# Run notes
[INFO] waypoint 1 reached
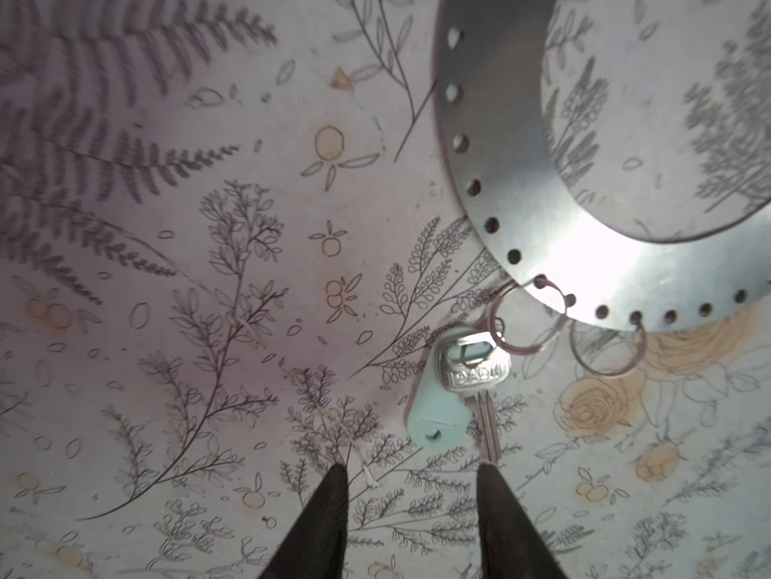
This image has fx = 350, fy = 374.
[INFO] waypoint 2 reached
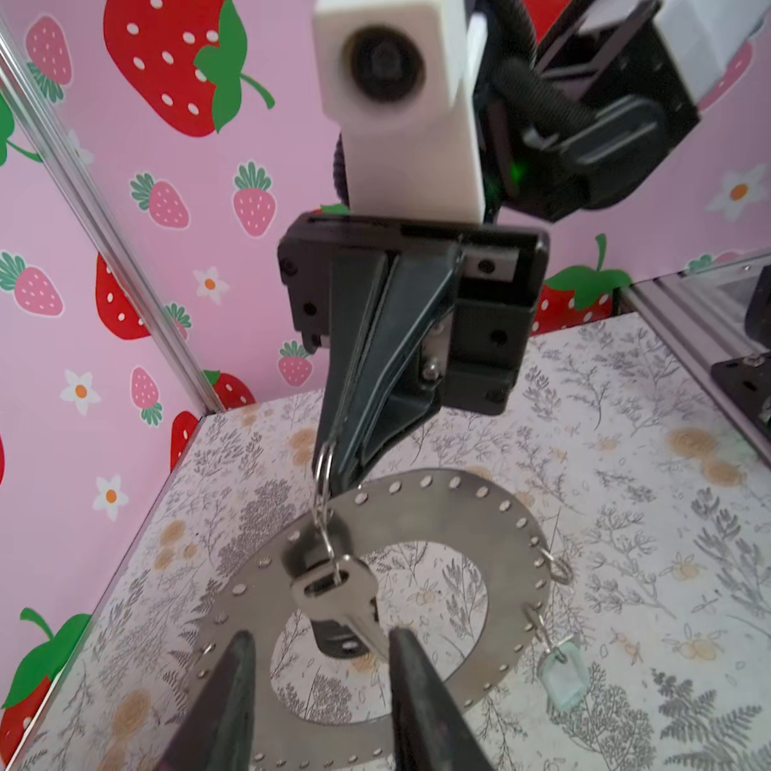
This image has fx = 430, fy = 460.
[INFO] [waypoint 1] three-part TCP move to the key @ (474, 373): right 2.1 cm, then up 0.8 cm, then forward 3.3 cm
